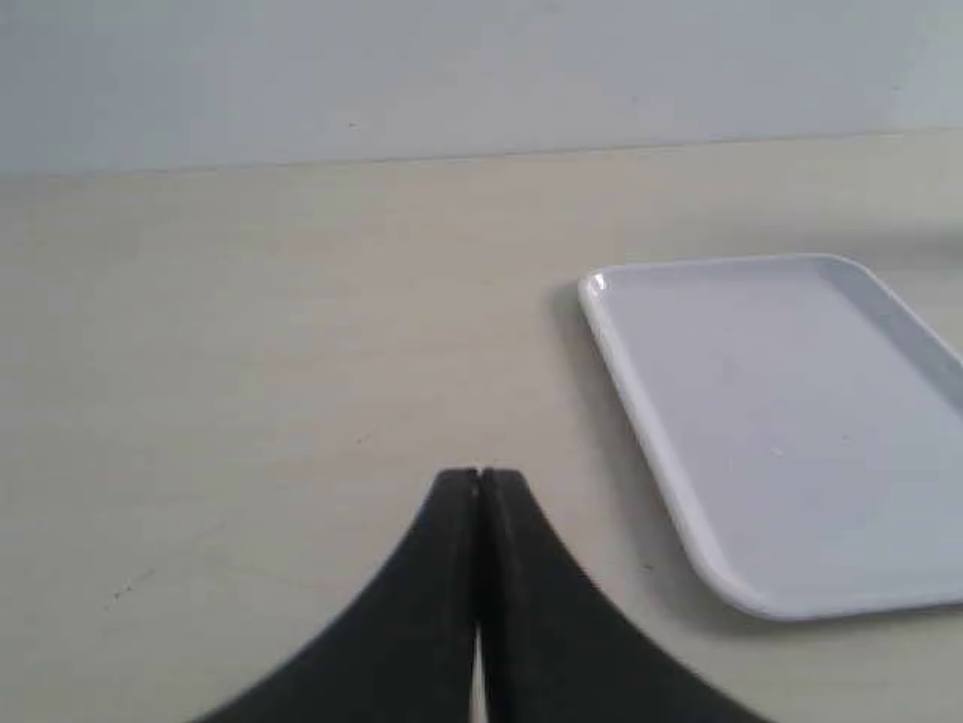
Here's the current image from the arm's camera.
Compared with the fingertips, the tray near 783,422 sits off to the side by 14.6 cm to the right.
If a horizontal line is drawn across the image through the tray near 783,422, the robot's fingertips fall below it.
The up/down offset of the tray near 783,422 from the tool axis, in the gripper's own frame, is 9.8 cm down.
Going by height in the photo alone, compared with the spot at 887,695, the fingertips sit higher.
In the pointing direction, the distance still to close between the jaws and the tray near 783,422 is 22.1 cm.
